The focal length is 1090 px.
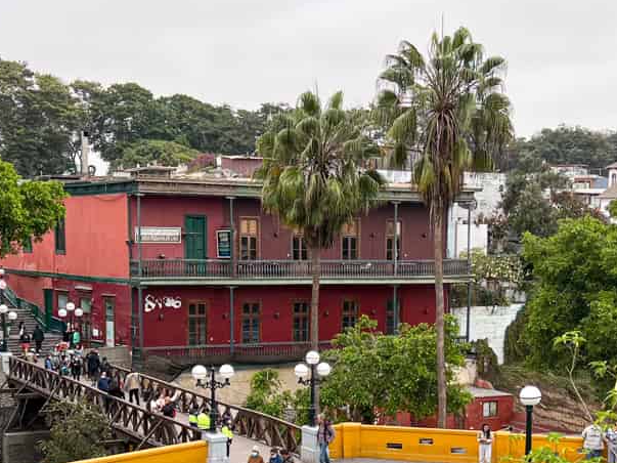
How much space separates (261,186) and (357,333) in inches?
431

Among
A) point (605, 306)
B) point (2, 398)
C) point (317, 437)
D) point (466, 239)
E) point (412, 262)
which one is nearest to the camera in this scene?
point (317, 437)

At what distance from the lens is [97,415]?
29466 mm

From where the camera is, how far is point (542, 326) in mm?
33460

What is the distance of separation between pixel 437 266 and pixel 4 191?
10.7m

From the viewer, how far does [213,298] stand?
41.3 m

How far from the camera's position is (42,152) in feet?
235

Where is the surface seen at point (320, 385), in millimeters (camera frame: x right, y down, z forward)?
(329, 4161, 29182)

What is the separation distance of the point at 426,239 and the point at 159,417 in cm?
2160

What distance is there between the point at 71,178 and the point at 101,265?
6155mm

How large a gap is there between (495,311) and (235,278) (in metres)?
14.0

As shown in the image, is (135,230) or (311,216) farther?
(135,230)

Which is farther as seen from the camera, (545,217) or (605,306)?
(545,217)

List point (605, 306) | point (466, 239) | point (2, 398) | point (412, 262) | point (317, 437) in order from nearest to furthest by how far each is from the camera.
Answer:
point (317, 437) → point (605, 306) → point (2, 398) → point (412, 262) → point (466, 239)

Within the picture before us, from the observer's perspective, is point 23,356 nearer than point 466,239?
Yes

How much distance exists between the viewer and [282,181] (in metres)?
31.6

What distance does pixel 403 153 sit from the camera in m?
27.5

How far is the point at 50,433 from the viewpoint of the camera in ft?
108

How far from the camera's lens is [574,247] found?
33320mm

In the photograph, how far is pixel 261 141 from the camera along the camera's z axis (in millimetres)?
34041

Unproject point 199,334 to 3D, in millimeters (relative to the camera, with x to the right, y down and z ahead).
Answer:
(-4131, 3886, 40961)

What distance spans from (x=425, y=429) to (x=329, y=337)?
1809 cm

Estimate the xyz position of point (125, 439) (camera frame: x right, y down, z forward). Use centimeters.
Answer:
(-497, 563, 2914)
